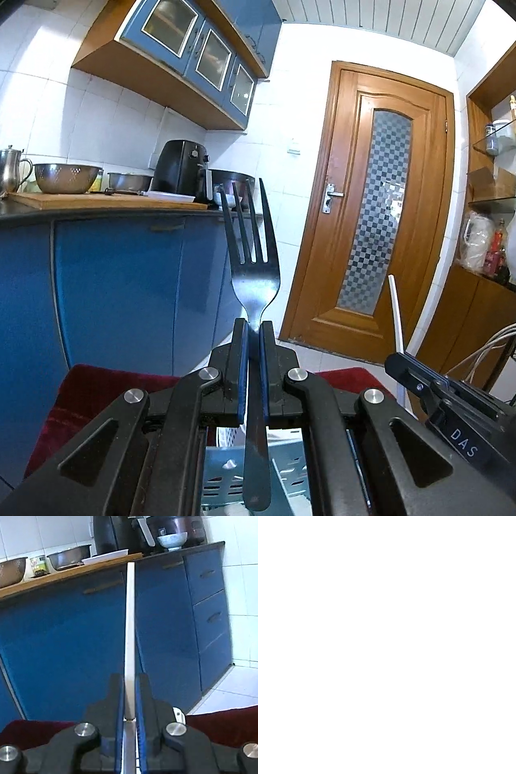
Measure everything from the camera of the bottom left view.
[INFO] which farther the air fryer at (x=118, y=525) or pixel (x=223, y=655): pixel (x=223, y=655)
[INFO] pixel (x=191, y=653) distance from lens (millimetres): 1172
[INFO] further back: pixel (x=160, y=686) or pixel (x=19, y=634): pixel (x=160, y=686)
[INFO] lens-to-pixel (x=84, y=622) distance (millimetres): 746
